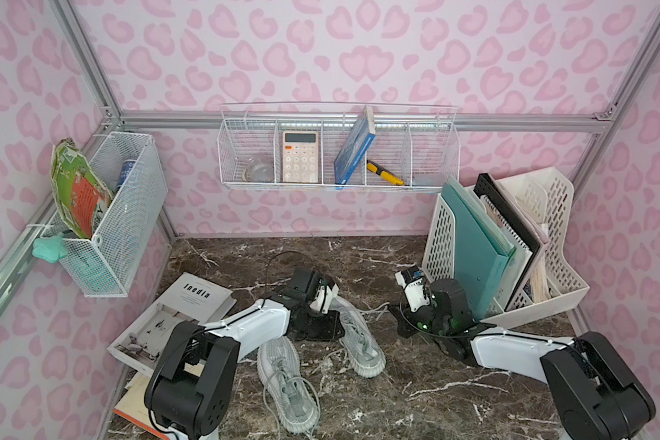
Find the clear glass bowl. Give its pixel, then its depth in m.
(260, 172), 0.946 m
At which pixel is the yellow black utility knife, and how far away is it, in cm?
(389, 175), 99.2 cm
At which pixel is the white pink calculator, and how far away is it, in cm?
(300, 149), 96.4 cm
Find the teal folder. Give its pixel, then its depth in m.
(484, 251), 0.785 m
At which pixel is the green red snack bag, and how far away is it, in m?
(80, 195), 0.766 m
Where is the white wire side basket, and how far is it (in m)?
(107, 264), 0.745 m
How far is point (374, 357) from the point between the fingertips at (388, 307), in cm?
12.2
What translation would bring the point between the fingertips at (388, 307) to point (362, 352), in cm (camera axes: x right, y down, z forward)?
-6.4, 10.0, -3.8
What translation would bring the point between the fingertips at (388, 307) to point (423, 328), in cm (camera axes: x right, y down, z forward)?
5.9, 3.3, -11.6
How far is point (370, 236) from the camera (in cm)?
123.7
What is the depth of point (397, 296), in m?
1.087
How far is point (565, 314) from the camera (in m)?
1.046
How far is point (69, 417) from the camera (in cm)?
81.7
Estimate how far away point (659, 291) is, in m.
0.867
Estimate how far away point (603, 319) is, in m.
1.043
